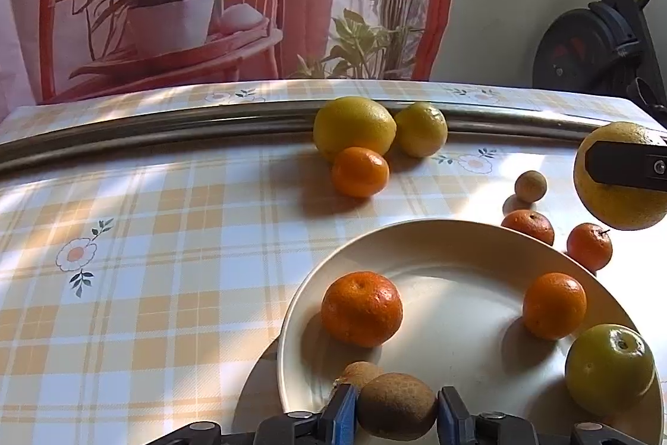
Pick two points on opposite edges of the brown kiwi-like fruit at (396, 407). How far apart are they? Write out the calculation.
Physical size ≈ 2.2 cm
Edge pixels: (392, 439), (401, 374)
Size in pixels = √((401 - 392)² + (439 - 374)²) = 66 px
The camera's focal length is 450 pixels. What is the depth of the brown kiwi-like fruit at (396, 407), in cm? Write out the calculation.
Depth = focal length · physical size / size in pixels = 450 · 2.2 / 66 = 15.0 cm
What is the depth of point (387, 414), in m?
0.140
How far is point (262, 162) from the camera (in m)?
0.329
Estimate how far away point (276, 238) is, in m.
0.275
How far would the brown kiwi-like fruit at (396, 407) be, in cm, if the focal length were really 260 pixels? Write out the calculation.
Depth = focal length · physical size / size in pixels = 260 · 2.2 / 66 = 8.7 cm
